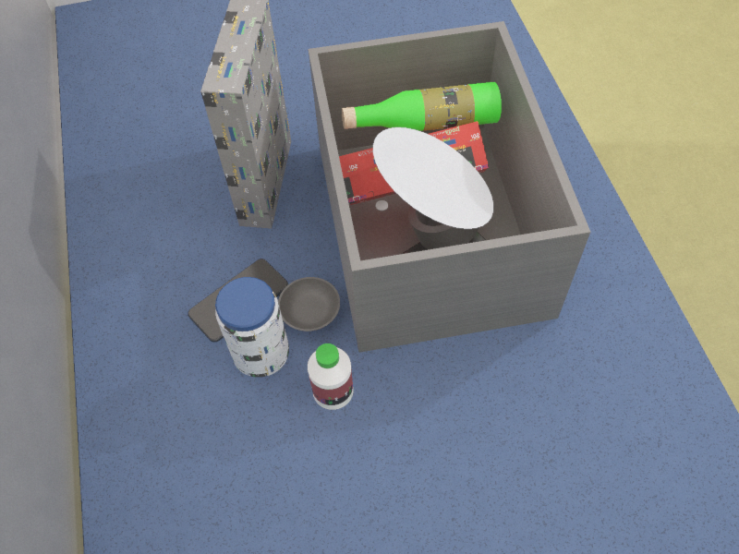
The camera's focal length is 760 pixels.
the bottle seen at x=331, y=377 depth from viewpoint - 990 mm
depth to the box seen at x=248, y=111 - 1027 mm
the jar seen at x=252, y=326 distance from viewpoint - 969 mm
